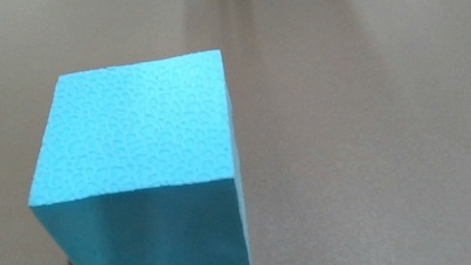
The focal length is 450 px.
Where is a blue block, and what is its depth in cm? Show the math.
Position in the image: (137, 193)
Opposite edges: (31, 192), (237, 164)
Span in the image = sqrt((237 - 31)**2 + (192 - 164)**2) = 208 px
True span ~ 6.1 cm
Depth = focal length * true span / span in the image = 450 * 6.1 / 208 = 13.2 cm
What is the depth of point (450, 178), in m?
0.188
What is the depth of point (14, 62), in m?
0.288
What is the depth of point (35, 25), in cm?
31.2
